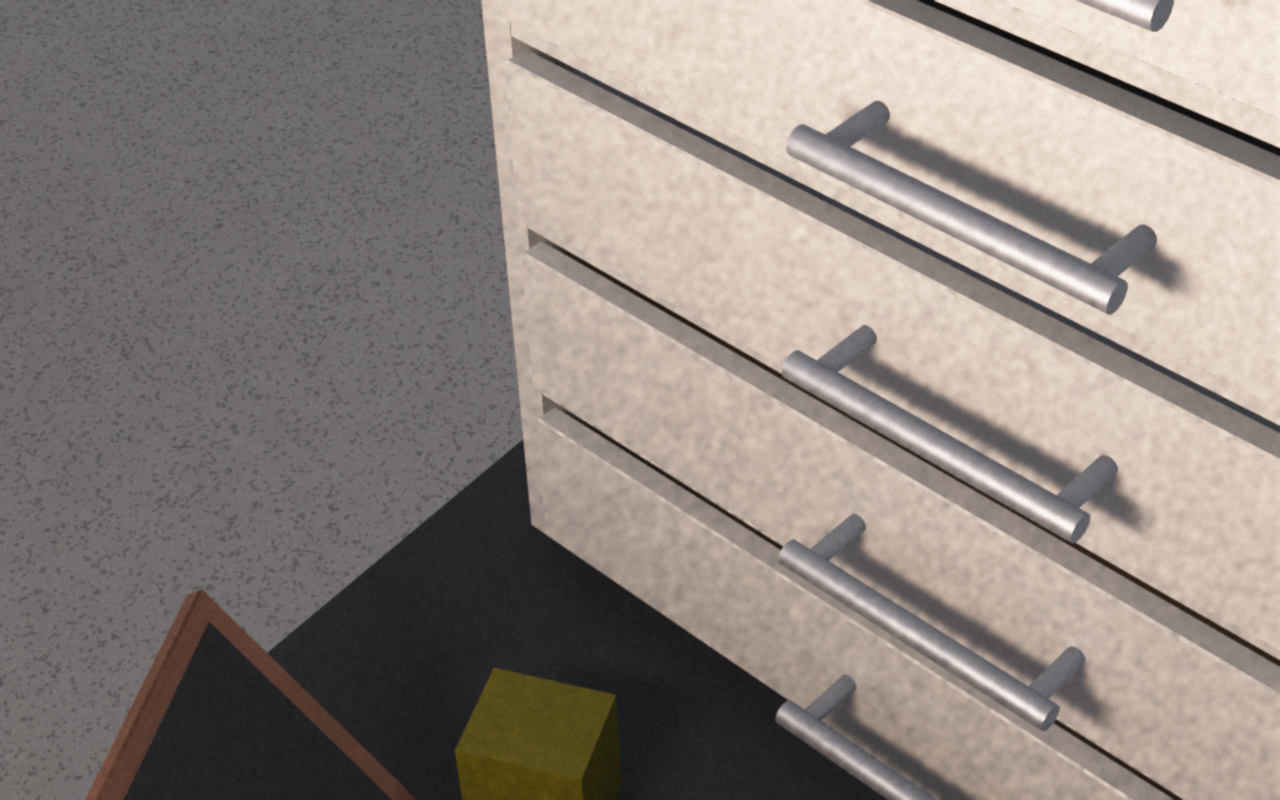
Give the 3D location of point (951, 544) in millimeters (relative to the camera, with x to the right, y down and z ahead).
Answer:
(115, 53, 761)

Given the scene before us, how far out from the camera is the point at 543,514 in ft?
3.272

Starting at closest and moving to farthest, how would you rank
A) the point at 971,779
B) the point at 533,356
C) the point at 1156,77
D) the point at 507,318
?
the point at 1156,77 < the point at 971,779 < the point at 533,356 < the point at 507,318

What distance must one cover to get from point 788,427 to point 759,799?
18.3cm

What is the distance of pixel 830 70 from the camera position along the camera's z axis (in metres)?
0.676

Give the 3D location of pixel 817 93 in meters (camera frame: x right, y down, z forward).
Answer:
(0.059, -0.102, 0.686)

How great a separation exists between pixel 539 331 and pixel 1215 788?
0.339m

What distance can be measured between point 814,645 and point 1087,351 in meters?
0.242

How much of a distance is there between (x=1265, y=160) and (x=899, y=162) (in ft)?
0.435

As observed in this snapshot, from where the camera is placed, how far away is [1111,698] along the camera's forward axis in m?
0.741

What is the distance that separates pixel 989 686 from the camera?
28.71 inches

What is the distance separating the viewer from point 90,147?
2801 mm

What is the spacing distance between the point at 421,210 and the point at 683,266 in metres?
1.913

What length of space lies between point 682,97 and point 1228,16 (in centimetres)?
23.3

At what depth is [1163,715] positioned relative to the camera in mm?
725

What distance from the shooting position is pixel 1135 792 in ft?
2.515

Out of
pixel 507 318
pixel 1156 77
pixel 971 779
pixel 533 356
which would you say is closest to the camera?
pixel 1156 77

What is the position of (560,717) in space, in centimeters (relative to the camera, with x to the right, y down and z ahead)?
(-3.3, 13.0, 84.4)

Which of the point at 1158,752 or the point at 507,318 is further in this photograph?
the point at 507,318

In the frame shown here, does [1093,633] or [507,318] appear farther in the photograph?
[507,318]

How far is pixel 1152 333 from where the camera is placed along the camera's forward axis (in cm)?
63.4

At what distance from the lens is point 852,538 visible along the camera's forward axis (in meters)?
0.789
